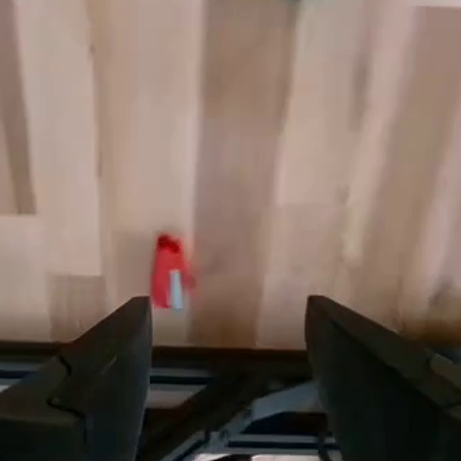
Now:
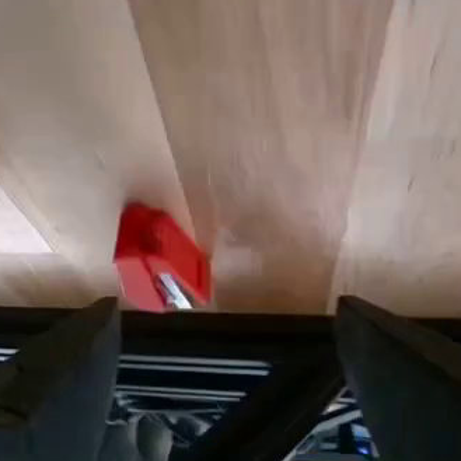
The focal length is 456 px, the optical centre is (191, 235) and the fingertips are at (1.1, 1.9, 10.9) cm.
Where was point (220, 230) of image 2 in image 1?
[205, 261]
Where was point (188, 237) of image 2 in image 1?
[187, 262]
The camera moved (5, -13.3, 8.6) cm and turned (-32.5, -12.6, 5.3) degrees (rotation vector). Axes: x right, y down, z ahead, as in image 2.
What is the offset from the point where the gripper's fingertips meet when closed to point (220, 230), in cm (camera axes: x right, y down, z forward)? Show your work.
Match in image 1: (205, 261)
Lens distortion: small
With the camera's turn undone = (205, 261) rotated by (32.5, 12.6, -5.3) degrees = (309, -33)
Shift in y = -33 - 230 = -263 px
Pixels from centre = -33 - 235 = -268 px
Depth = (focal length · move down - pixels from centre · move ahead) / shift = (456 · (-13.3) - (-268) · 8.6) / (-263) = (-6064.8 - (-2304.8)) / (-263) = -3760 / (-263) = 14.3 cm
Right of the camera = (x - centre x) · depth / focal length = (220 - 191) · 14.3 / 456 = 0.9 cm
Down from the camera = (y - centre y) · depth / focal length = (230 - 235) · 14.3 / 456 = -0.2 cm
From the fingertips = (right, down, depth) - fingertips = (0.9, -0.2, 14.3) - (1.1, 1.9, 10.9) = (-0.2, -2.1, 3.4) cm
Between the fingers? no
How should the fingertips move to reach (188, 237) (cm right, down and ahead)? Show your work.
Match in image 1: (187, 262)
Lens distortion: small
With the camera's turn undone = (187, 262) rotated by (32.5, 12.6, -5.3) degrees = (288, -28)
Shift in y = -28 - 237 = -265 px
Pixels from centre = -28 - 235 = -263 px
Depth = (focal length · move down - pixels from centre · move ahead) / shift = (456 · (-13.3) - (-263) · 8.6) / (-265) = (-6064.8 - (-2261.8)) / (-265) = -3803 / (-265) = 14.4 cm
Right of the camera = (x - centre x) · depth / focal length = (188 - 191) · 14.4 / 456 = -0.1 cm
Down from the camera = (y - centre y) · depth / focal length = (237 - 235) · 14.4 / 456 = 0.1 cm
From the fingertips = (right, down, depth) - fingertips = (-0.1, 0.1, 14.4) - (1.1, 1.9, 10.9) = (-1.2, -1.8, 3.5) cm
Between the fingers? no
